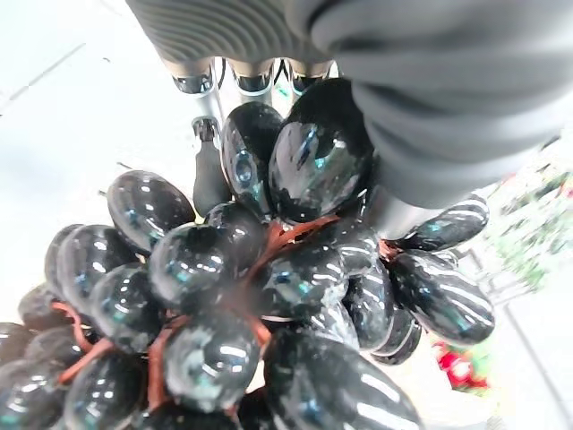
### Depth to pixel (136, 375), please.
70 mm

### dist pixel (293, 124) to pixel (275, 49)?
20 mm

### How far off is pixel (275, 49) from whoever took this picture?
72 mm

### Distance of pixel (141, 361) from the lens?
73 mm

### distance camera pixel (319, 308)
70 mm

